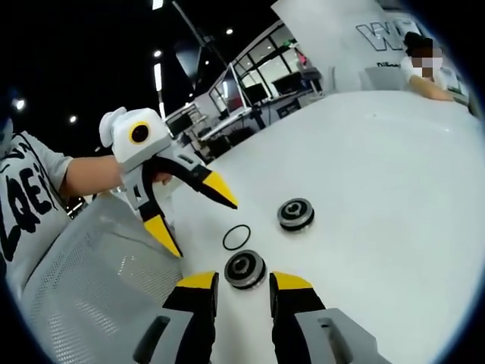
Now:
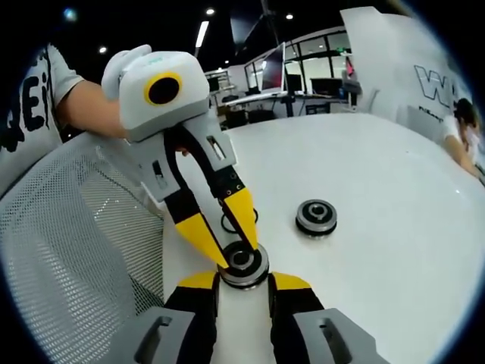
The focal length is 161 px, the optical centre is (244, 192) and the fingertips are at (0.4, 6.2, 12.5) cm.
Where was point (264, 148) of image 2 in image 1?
[245, 168]
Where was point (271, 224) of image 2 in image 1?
[260, 231]
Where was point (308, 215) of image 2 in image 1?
[286, 215]
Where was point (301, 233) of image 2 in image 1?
[287, 231]
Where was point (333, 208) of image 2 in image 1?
[307, 200]
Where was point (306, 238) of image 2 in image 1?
[291, 234]
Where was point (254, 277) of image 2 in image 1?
[252, 277]
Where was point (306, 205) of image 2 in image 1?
[283, 208]
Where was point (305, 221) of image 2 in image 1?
[286, 221]
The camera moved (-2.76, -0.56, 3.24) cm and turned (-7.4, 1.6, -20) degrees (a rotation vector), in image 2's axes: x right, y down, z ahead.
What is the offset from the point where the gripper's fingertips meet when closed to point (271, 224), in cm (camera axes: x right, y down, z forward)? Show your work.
Same point in image 1: (260, 231)
Lens distortion: small
With the camera's turn undone = (260, 231) rotated by (7.4, -1.6, 20) degrees = (245, 212)
Shift in x = 245 - 271 = -26 px
Pixels from centre = 245 - 244 = 1 px
Depth = (focal length * move right - pixels from centre * move ahead) / shift = (161 * (-2.76) - 1 * 3.24) / (-26) = (-444.36 - 3.24) / (-26) = -447.6 / (-26) = 17.2 cm
Right of the camera = (x - centre x) * depth / focal length = (271 - 244) * 17.2 / 161 = 2.9 cm
Down from the camera = (y - centre y) * depth / focal length = (224 - 192) * 17.2 / 161 = 3.4 cm
From the fingertips = (right, down, depth) - fingertips = (2.9, 3.4, 17.2) - (0.4, 6.2, 12.5) = (2.5, -2.8, 4.7) cm
Between the fingers? no
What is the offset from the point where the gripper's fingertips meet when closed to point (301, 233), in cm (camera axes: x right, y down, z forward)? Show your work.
Same point in image 1: (287, 231)
Lens distortion: too large to triangulate
Depth by eye ~ 14.9 cm
Right of the camera ~ 5.7 cm
Down from the camera ~ 4.1 cm
From the fingertips = (right, down, depth) - fingertips = (5.7, 4.1, 14.9) - (0.4, 6.2, 12.5) = (5.3, -2.1, 2.4) cm
Between the fingers? no
